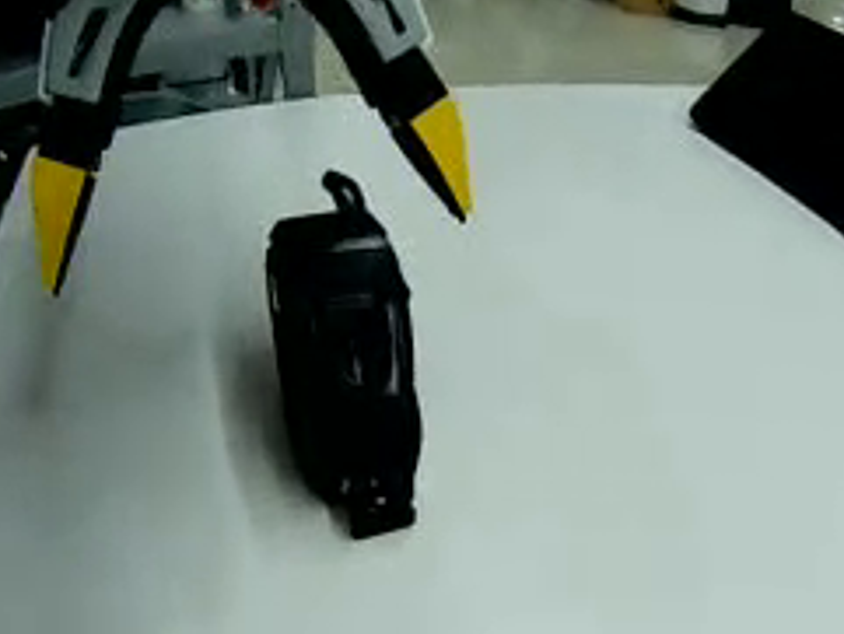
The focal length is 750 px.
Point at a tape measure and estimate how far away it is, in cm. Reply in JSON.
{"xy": [341, 366], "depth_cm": 23.9}
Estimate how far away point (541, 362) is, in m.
0.336
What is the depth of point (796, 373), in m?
0.336
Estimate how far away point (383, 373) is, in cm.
24.2
